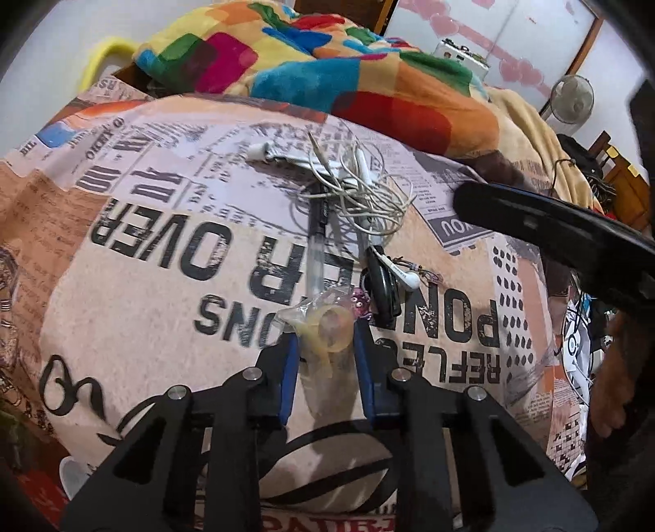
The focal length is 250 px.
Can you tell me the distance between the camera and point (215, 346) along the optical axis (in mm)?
115

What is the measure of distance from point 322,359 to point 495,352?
137 mm

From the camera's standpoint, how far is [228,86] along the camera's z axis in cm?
32.4

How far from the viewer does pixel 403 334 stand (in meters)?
0.143

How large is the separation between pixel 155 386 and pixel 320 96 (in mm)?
367

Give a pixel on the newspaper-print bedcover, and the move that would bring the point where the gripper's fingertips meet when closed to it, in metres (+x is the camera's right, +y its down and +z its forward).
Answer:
(163, 287), offset (-0.092, -0.022, -0.010)

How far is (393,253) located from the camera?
0.167 meters

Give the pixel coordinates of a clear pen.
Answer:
[315,250]

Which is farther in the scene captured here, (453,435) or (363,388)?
(363,388)

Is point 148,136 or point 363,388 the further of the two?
point 148,136

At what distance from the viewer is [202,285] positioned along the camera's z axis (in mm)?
129

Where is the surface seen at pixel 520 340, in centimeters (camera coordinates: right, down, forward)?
(16.7, 6.6, 16.3)

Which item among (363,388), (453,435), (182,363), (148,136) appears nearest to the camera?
(453,435)

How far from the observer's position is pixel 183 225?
5.73 inches

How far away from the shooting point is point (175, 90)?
0.335m

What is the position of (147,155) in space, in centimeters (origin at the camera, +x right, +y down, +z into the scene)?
(-16.3, -9.8, 16.9)

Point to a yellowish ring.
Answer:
(327, 330)

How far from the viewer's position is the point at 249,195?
0.169m

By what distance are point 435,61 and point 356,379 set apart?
0.475 meters

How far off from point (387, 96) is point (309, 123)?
15.3 centimetres
